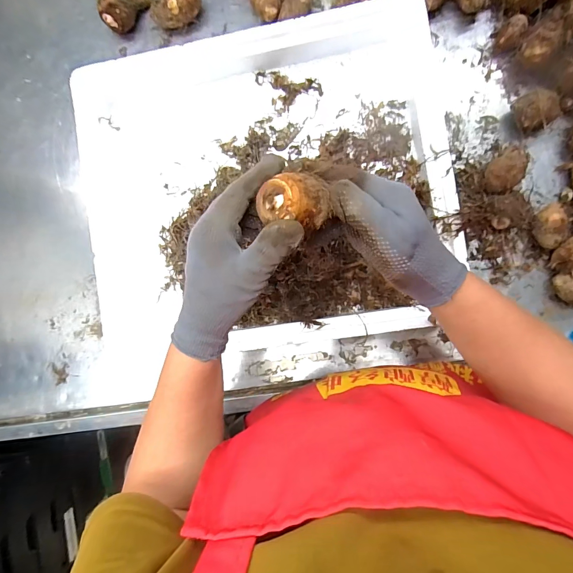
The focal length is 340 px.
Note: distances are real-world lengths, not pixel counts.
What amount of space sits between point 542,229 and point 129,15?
609mm

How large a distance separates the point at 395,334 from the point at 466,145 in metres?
0.265

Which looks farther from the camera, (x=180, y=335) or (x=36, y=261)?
(x=36, y=261)

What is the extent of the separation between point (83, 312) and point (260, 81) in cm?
40.2

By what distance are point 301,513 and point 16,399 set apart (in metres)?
0.529

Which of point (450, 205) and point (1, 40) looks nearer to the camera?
point (450, 205)

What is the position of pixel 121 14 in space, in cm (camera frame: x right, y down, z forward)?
(-22.2, -36.6, 47.1)

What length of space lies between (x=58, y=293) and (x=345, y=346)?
416 mm

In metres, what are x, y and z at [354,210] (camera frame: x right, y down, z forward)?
(0.052, -0.058, 0.260)

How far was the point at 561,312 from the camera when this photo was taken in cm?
42.4

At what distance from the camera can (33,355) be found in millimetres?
509

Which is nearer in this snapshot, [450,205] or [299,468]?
[299,468]

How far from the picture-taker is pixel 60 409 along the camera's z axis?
49.0cm

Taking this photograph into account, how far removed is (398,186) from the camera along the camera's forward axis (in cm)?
27.3

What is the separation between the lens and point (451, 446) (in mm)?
194

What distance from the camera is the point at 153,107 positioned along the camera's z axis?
1.516 feet

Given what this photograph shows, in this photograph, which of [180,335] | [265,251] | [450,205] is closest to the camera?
[265,251]

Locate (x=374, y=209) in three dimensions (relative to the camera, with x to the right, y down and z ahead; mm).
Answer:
(67, -59, 262)

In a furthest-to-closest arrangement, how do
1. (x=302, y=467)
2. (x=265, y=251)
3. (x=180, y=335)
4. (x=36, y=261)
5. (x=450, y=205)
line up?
(x=36, y=261), (x=450, y=205), (x=180, y=335), (x=265, y=251), (x=302, y=467)

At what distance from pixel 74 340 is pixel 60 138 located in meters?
0.296

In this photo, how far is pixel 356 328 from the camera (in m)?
0.391

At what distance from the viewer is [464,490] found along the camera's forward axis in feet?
0.543

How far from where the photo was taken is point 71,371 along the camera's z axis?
1.638ft
